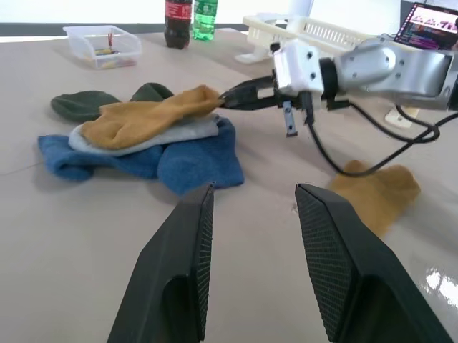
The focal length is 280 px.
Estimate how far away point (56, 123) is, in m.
0.339
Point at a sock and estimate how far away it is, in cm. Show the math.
Position in the image: (126, 124)
Opposite edges: (82, 133), (219, 105)
Apparent size = √((219 - 82)² + (133 - 105)²) = 140 px
True size ≈ 15.2 cm
Distance from the camera = focal length · true size / apparent size = 280 · 15.2 / 140 = 30.4 cm
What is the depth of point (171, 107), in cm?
33.0
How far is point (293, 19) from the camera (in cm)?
71.4
